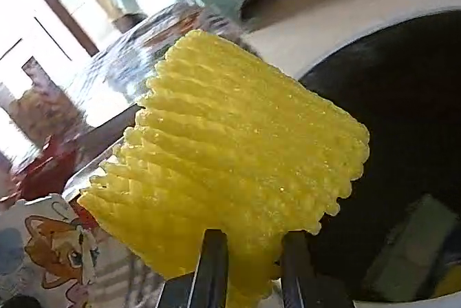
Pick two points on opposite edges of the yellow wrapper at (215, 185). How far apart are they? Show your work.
Physical size ~ 7.2 cm
Endpoints: (159, 273), (287, 76)
Size in the image = sqrt((287 - 159)**2 + (273 - 76)**2) = 235 px
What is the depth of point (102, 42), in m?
2.617
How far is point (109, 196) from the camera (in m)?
0.121
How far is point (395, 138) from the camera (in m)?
0.286
